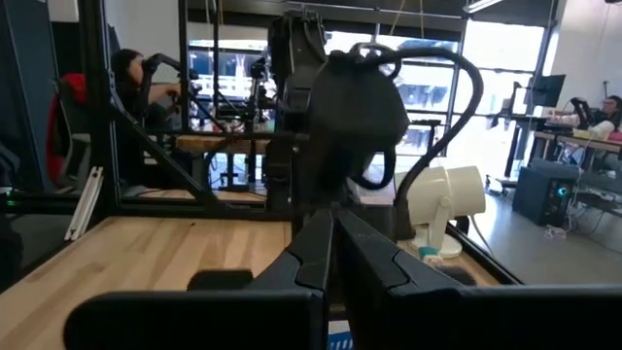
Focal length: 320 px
**Question:** How far away from the viewer does pixel (406, 26) sit?
a: 7.73 metres
b: 4.13 metres
**Answer:** b: 4.13 metres

**Question:** How far away from the viewer does pixel (448, 193) sit?
a: 0.32 metres
b: 0.56 metres
**Answer:** b: 0.56 metres

**Question:** How far away from the viewer does pixel (104, 307) sit?
a: 0.02 metres
b: 0.06 metres
c: 0.03 metres
**Answer:** c: 0.03 metres

**Question:** How far away from the viewer does pixel (197, 150) sit?
a: 0.54 metres
b: 2.96 metres
c: 1.68 metres
d: 0.96 metres
**Answer:** c: 1.68 metres

